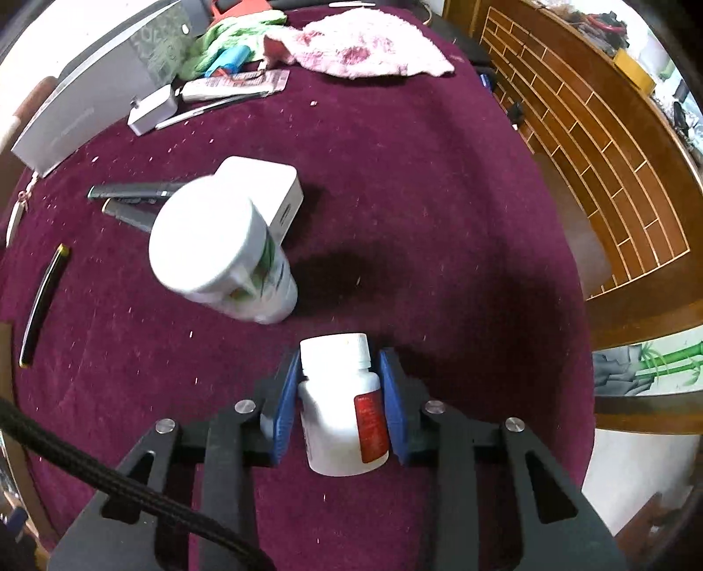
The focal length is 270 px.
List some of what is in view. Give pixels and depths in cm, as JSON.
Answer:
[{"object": "red label", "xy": [372, 429], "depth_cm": 9.7}, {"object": "maroon-clothed desk", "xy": [439, 219], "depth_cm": 14.7}]

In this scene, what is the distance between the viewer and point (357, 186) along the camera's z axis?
0.510 ft

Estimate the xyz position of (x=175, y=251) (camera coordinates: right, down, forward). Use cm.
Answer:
(-4.6, -1.1, 6.6)

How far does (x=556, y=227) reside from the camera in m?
0.142

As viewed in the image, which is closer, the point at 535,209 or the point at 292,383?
the point at 292,383

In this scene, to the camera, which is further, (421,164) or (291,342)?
(421,164)

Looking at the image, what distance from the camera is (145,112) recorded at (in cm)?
17.0

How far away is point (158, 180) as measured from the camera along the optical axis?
0.169 metres

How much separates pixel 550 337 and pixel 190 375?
0.696 feet

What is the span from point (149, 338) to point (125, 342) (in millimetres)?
25

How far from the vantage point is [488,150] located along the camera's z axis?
0.158 meters

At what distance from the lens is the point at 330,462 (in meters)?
0.092

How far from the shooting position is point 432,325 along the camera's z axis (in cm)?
13.2

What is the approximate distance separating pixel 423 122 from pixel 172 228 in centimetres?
18.5

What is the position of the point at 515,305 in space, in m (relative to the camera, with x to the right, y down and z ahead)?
(0.101, 0.009, 0.131)

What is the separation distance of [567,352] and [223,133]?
11.51 inches

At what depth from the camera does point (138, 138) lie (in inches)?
7.51

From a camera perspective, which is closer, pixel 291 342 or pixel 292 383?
pixel 292 383
